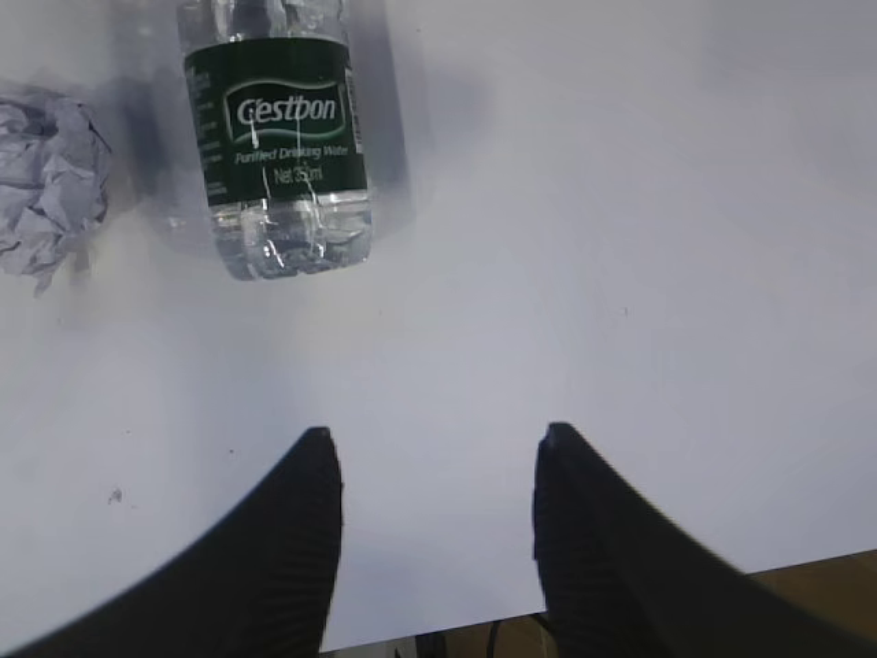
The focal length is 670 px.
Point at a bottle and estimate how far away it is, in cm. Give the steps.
Pixel: (269, 76)
Endpoints: (198, 143), (356, 122)
Span in the image = sqrt((356 - 198)^2 + (143 - 122)^2) = 159 px
True span: about 5.7 cm
Depth = focal length * true span / span in the image = 670 * 5.7 / 159 = 24.0 cm
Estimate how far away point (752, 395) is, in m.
0.319
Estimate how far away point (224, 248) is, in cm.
25.0
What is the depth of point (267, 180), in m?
0.237
